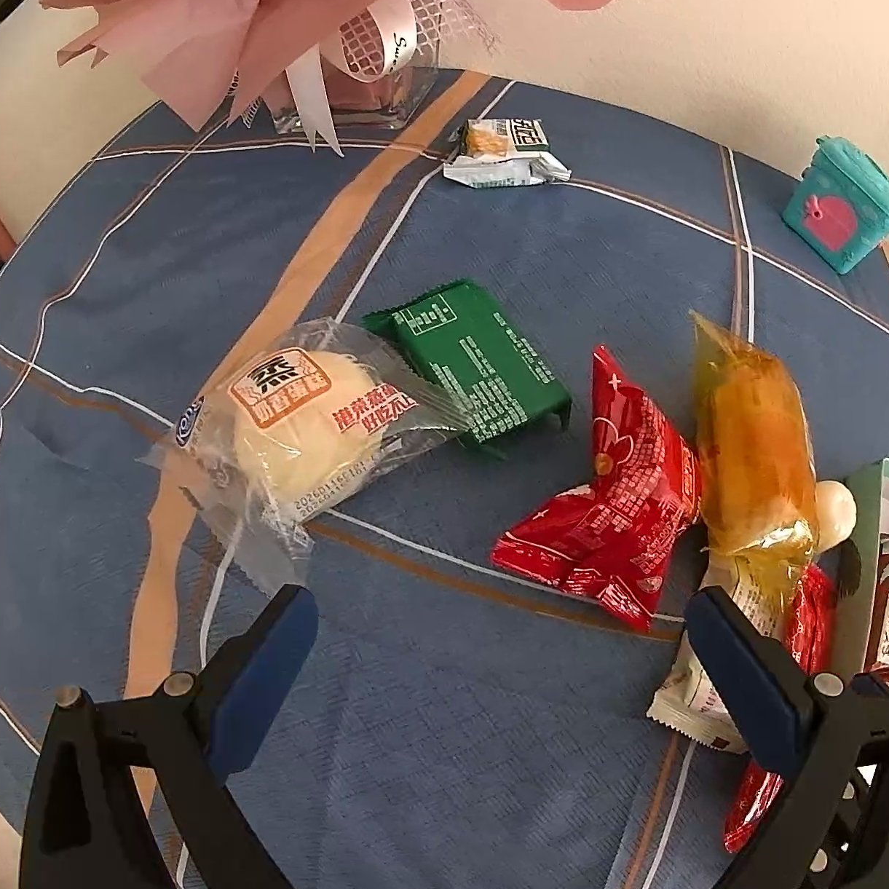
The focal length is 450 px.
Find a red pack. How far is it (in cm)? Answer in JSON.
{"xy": [611, 494], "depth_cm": 13.1}
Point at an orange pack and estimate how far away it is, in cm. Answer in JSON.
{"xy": [753, 443], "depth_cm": 14.3}
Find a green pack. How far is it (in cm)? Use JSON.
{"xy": [480, 370], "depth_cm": 16.3}
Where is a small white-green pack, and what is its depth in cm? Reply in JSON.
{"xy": [505, 156], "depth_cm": 20.7}
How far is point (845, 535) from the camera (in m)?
0.151
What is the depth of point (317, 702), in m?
0.140
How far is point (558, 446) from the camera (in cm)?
18.2
